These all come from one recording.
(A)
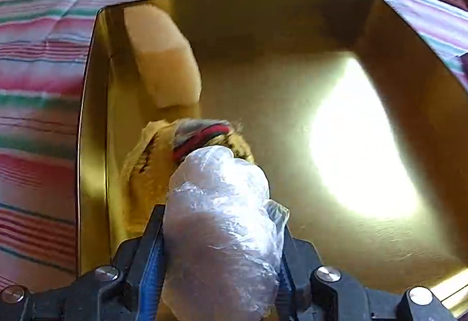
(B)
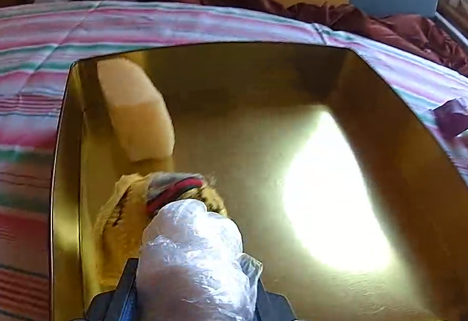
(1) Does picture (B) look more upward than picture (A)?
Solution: yes
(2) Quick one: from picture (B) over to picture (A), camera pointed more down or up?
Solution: down
